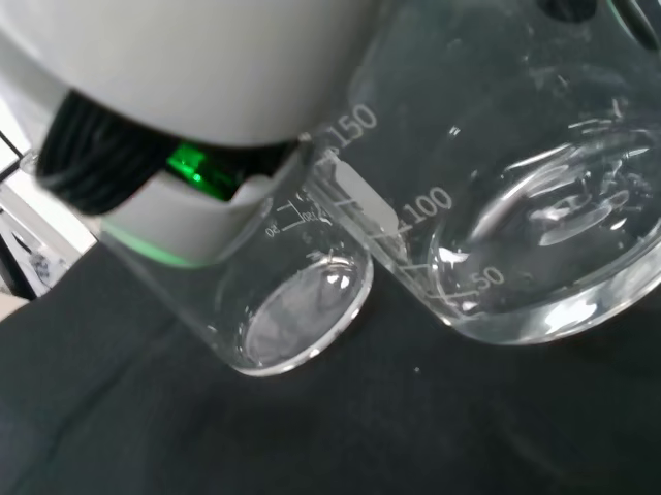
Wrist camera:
Prompt: What's the z-distance of the spot at pixel (46, 235) from the camera?
Response: Approximately 2.406 meters

Prompt: What's the z-distance of the spot at pixel (643, 227) from the camera?
Response: Approximately 0.143 meters

Prompt: What's the z-distance of the spot at pixel (355, 327) from the camera?
Response: Approximately 0.198 meters

Prompt: What's the z-distance of the spot at pixel (60, 239) from the camera?
Response: Approximately 2.420 meters

